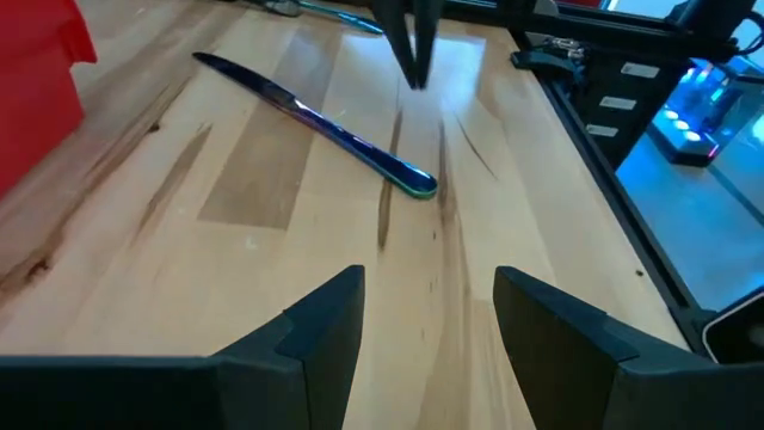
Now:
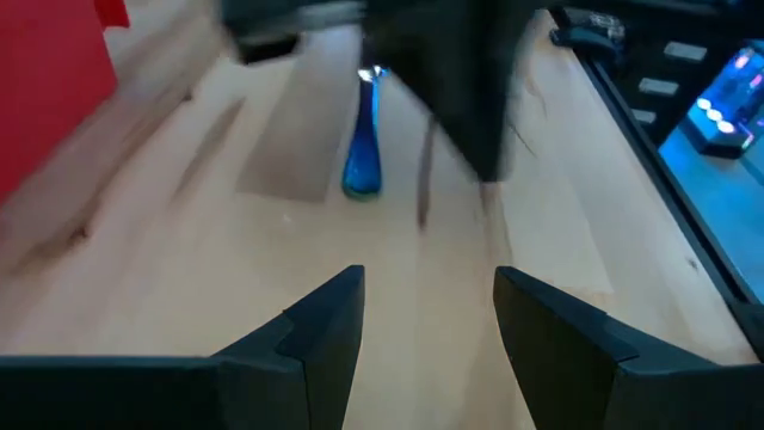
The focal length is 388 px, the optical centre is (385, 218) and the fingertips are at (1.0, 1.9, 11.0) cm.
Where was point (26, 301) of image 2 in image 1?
out of view
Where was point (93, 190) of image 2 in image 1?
[56, 222]
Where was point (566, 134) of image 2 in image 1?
[525, 153]
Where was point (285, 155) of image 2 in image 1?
[251, 182]
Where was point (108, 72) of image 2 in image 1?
[74, 107]
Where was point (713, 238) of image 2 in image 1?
[660, 250]
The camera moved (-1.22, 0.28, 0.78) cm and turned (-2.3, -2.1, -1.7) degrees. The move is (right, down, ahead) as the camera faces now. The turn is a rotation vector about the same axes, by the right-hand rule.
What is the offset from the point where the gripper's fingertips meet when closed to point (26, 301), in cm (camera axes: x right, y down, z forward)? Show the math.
In image 1: out of view, so can't triangulate
Depth by eye ≈ 13.1 cm
Right of the camera ≈ -12.3 cm
Down from the camera ≈ 2.8 cm
Offset = (right, down, depth) − fingertips = (-12.3, 2.8, 13.1) − (1.0, 1.9, 11.0) = (-13.3, 0.9, 2.1) cm
Is that point where the fingertips would close? no
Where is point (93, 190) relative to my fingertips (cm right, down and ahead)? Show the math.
In image 1: (56, 222)
Lens distortion: small, but the parallax is too slight for a reliable depth
Depth by eye ≈ 16.8 cm
Right of the camera ≈ -12.8 cm
Down from the camera ≈ -1.2 cm
Offset = (right, down, depth) − fingertips = (-12.8, -1.2, 16.8) − (1.0, 1.9, 11.0) = (-13.8, -3.1, 5.8) cm
Is that point where the fingertips would close? no
